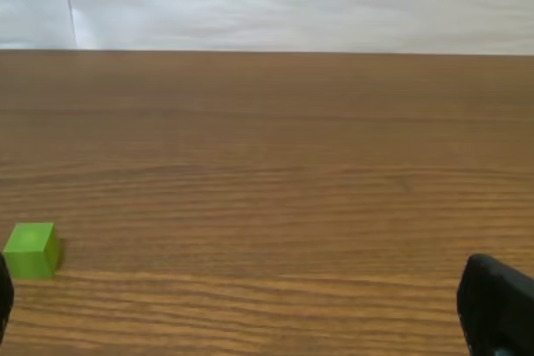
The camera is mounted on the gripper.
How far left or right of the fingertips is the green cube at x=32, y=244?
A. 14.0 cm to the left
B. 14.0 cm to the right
A
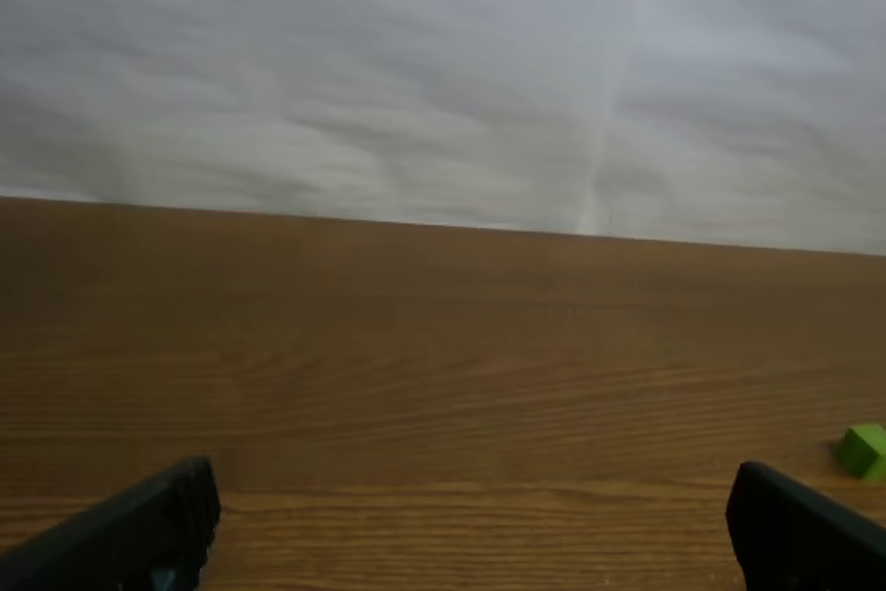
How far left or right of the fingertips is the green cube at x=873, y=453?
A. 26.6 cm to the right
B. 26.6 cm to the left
A
